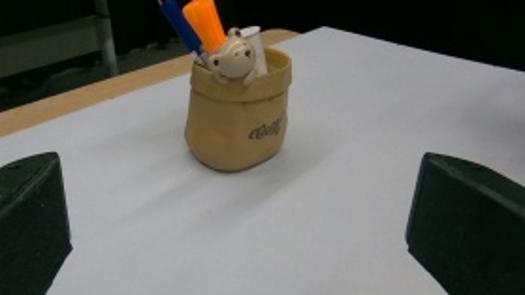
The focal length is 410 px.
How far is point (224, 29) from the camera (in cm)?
155.6
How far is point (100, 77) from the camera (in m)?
2.14
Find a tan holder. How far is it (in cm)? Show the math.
Pixel: (234, 130)
Opposite edges: (189, 104), (286, 112)
Size in pixels = √((286 - 189)² + (112 - 104)²) = 97 px
Real size ≈ 7.7 cm
Distance from the camera = focal length × real size / size in pixels = 410 × 7.7 / 97 = 32.5 cm
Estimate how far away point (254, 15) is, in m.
1.40
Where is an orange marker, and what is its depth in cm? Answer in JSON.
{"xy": [198, 10], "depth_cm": 29.4}
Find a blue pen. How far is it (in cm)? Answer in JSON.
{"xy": [172, 8], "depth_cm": 28.4}
